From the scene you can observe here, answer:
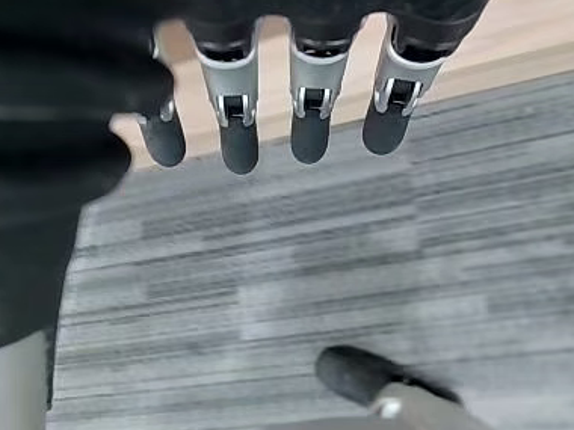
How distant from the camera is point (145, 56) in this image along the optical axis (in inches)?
2.37

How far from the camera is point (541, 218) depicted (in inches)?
22.64

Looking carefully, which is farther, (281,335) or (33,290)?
(281,335)

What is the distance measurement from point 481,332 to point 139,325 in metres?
0.424

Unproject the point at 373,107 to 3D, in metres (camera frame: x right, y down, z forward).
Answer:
(0.027, -0.034, 0.166)

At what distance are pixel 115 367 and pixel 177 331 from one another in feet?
0.346

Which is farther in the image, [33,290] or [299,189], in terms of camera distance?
[299,189]

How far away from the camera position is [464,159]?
60.7cm

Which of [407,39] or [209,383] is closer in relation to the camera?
[407,39]

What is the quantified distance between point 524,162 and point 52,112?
617 millimetres

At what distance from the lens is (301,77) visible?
149 mm

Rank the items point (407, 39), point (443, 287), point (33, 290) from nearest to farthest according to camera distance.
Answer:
point (33, 290) < point (407, 39) < point (443, 287)

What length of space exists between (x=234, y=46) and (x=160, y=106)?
0.168 feet

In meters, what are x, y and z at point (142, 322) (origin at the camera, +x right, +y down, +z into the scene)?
(-0.199, 0.148, 0.630)

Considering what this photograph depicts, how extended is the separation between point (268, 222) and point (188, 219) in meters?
0.114

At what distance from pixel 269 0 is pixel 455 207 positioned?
560 mm

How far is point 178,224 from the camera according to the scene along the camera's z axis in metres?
0.655

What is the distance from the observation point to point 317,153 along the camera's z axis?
0.619ft

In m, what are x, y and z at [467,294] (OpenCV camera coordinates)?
(0.202, 0.092, 0.568)

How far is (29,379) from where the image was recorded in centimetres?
6.7

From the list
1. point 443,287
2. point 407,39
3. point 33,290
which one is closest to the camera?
point 33,290

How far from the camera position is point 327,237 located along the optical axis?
2.014 ft

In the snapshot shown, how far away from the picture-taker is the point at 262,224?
634mm
